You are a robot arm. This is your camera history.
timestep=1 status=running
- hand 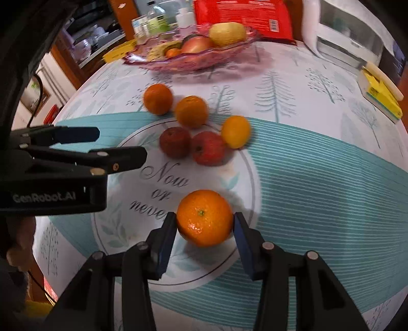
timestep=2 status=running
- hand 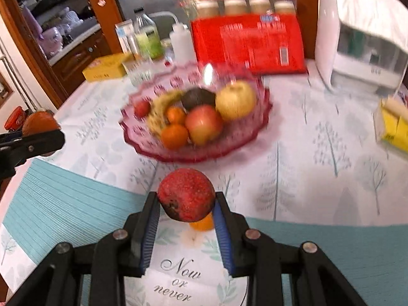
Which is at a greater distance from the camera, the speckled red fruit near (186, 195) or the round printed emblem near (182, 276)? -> round printed emblem
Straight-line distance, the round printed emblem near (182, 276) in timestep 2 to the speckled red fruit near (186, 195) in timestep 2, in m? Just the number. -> 0.196
